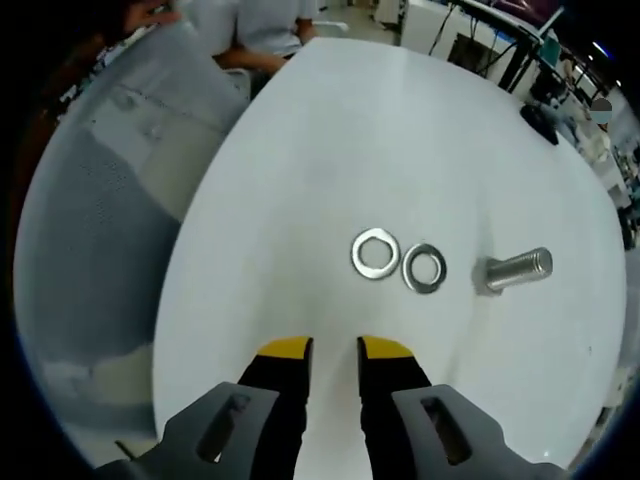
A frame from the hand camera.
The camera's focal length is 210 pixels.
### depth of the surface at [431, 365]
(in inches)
About 5 inches.

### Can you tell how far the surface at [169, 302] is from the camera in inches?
About 5 inches.

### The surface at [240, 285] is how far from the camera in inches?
About 6 inches.

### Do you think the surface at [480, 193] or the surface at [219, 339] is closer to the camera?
The surface at [219, 339].

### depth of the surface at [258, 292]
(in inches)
About 5 inches.

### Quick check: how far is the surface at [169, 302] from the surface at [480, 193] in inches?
About 11 inches.

